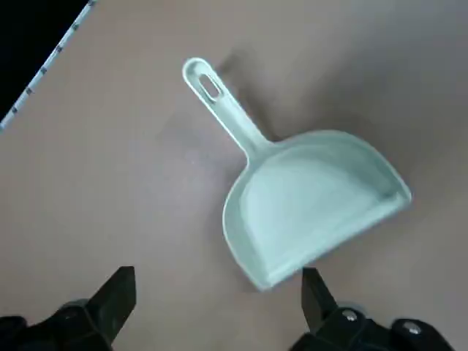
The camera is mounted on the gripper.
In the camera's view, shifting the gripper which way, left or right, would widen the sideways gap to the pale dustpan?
left
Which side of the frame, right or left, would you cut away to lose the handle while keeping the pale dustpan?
left
